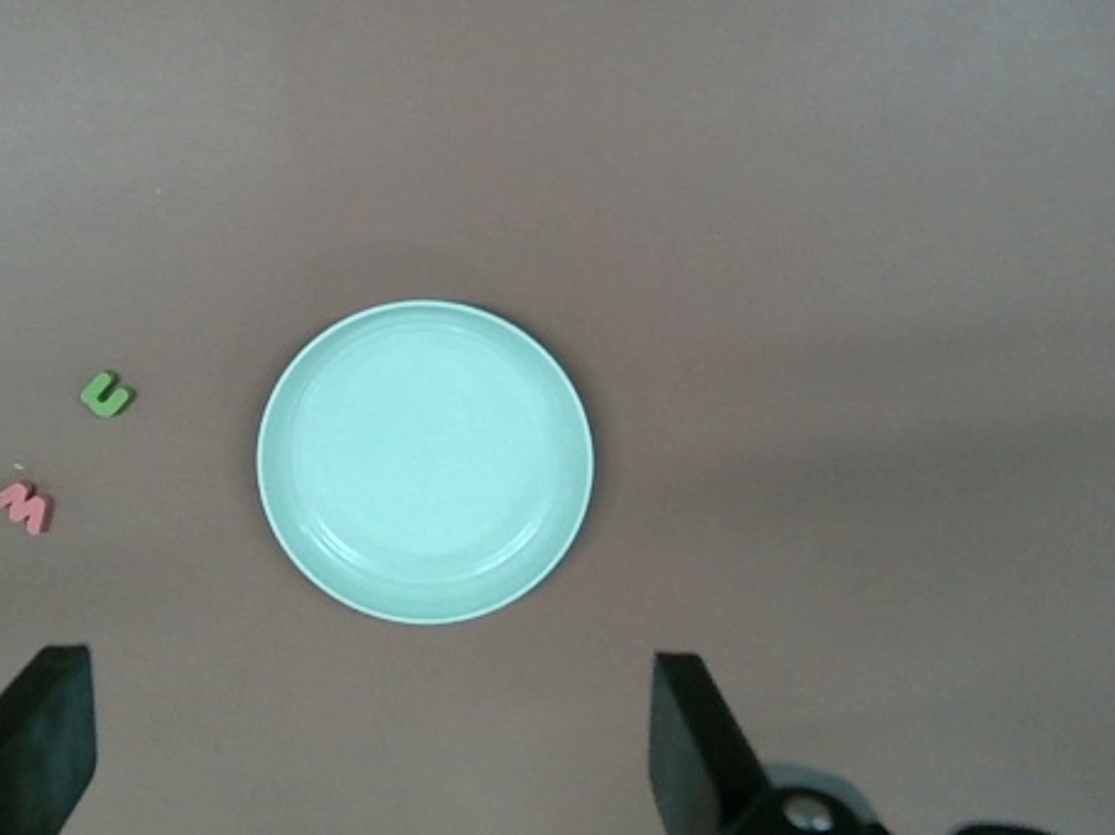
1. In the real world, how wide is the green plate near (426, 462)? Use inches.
From the image, the width of the green plate near (426, 462) is estimated at 7.9 in.
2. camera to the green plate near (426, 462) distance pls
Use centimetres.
The z-distance from the camera to the green plate near (426, 462) is 58.1 cm.
